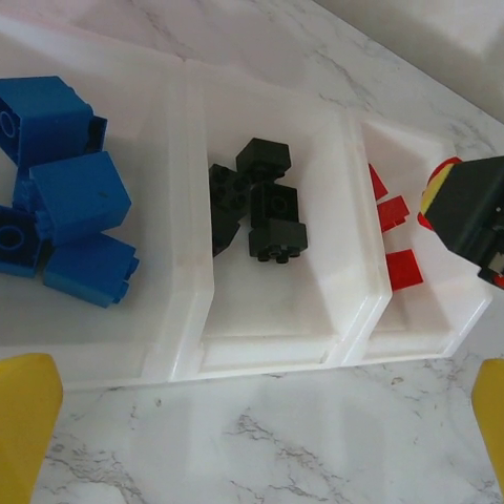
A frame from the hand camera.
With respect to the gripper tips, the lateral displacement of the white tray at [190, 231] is 39 mm to the left.
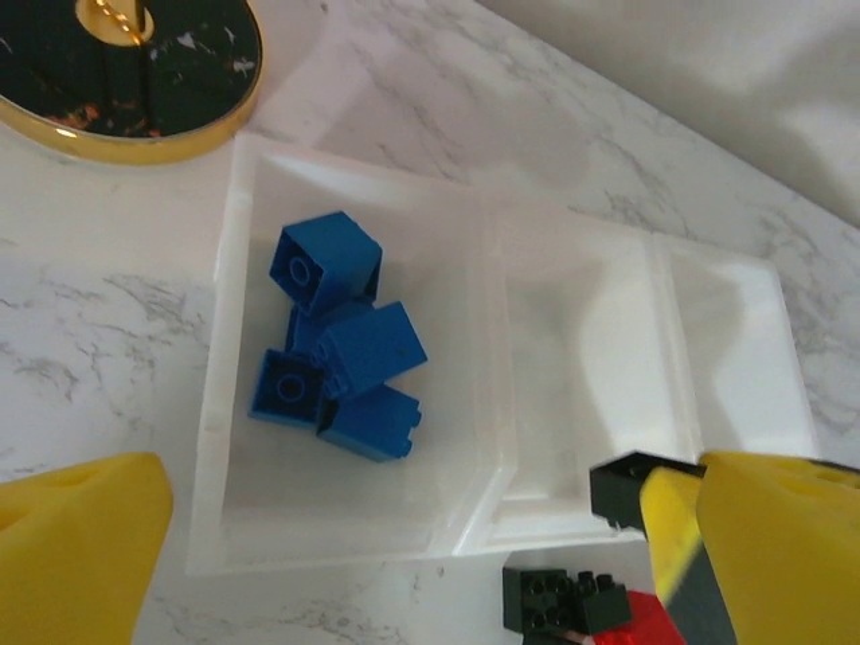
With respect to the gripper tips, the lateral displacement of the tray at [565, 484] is 83 mm to the right.
